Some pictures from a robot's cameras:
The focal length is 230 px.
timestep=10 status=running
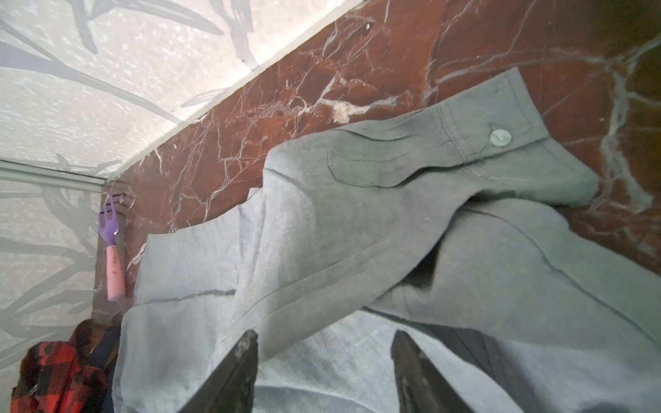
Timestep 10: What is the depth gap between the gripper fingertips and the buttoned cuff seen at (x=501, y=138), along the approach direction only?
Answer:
around 9.2cm
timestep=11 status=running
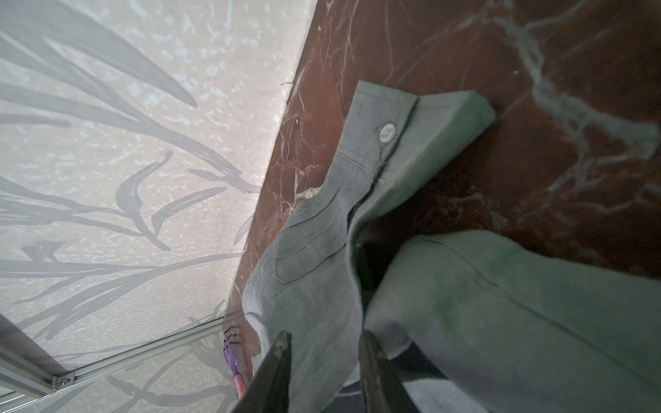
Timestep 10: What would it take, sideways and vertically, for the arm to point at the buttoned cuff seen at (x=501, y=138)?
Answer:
12.0cm to the right / 5.8cm up
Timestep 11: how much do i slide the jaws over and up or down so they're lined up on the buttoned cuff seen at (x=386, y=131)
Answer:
4.2cm to the right / 6.2cm up
